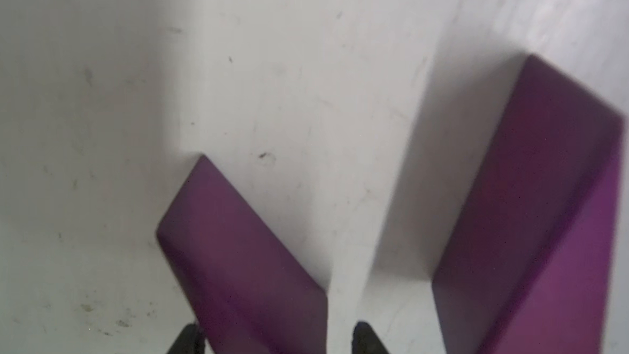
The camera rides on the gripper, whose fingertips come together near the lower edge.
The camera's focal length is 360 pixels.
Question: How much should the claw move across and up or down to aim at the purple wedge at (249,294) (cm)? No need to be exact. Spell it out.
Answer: Left by one centimetre / up by two centimetres.

